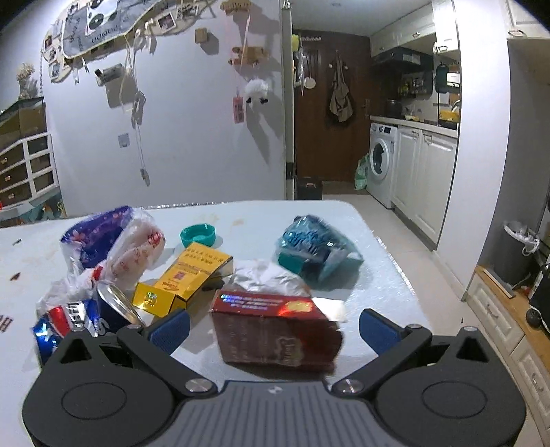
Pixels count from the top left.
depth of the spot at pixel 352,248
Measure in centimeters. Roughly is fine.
27
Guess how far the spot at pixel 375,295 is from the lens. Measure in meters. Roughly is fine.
0.24
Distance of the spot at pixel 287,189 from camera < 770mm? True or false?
false
